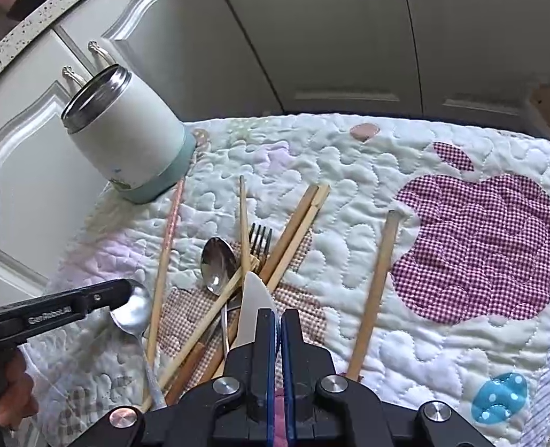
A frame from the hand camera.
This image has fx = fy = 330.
How much farther into the scene does the surface at column 53, row 266 lie than the surface at column 449, row 313? Roughly is fine. Tell me briefly.
318 millimetres, approximately.
Please tell me the depth of the surface at column 147, row 241 as seen from the camera. Roughly is fine. Tell me briefly.
About 301 millimetres from the camera.
Out of the surface at column 415, row 213 and the surface at column 294, row 355, which one is the farther away? Answer in a sentence.
The surface at column 415, row 213 lies farther out.
how much further is the surface at column 165, row 128 than the surface at column 38, row 306 from the cam
Roughly is fine. Tell me briefly.
153 millimetres.
